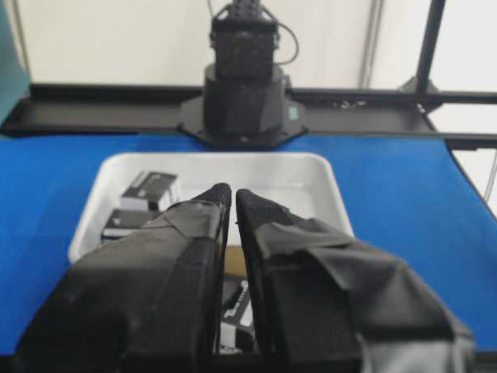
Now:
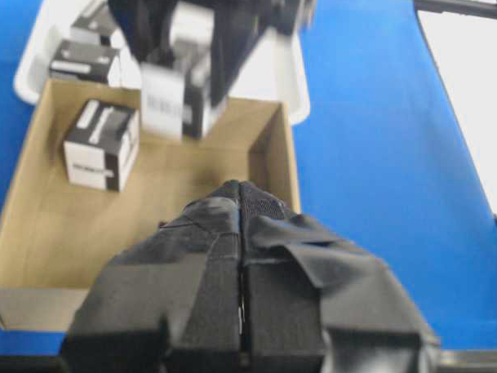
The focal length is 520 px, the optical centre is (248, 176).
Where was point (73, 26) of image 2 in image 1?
[123, 196]
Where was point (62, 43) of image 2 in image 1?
[113, 212]
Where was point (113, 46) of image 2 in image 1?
[160, 210]
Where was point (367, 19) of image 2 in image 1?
[403, 163]
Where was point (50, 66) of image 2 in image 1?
[102, 234]
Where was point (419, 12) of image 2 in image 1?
[454, 151]
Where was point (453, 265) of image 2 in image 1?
out of view
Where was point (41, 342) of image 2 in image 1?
out of view
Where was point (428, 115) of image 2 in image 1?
[484, 247]
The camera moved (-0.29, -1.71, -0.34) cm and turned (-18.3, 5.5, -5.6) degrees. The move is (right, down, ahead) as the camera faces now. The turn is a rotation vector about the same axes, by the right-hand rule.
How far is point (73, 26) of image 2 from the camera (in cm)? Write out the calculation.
Same point in image 1: (123, 196)
Lens distortion: small
With the camera's turn undone = (123, 196) rotated by (18.3, -5.5, 5.6) degrees = (69, 8)
Disparity in y = 8 - 26 = -18 px
Pixels from centre = 8 - 176 = -168 px
Depth = (focal length · move down - pixels from centre · move ahead) / disparity = (520 · (-1.71) - (-168) · (-0.34)) / (-18) = (-889.2 - 57.12) / (-18) = -946.32 / (-18) = 52.6 cm
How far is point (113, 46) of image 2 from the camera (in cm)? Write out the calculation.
Same point in image 1: (160, 210)
Lens distortion: small
With the camera's turn undone = (160, 210) rotated by (18.3, -5.5, 5.6) degrees = (109, 28)
Disparity in y = 28 - 46 = -18 px
Pixels from centre = 28 - 176 = -148 px
Depth = (focal length · move down - pixels from centre · move ahead) / disparity = (520 · (-1.71) - (-148) · (-0.34)) / (-18) = (-889.2 - 50.32) / (-18) = -939.52 / (-18) = 52.2 cm
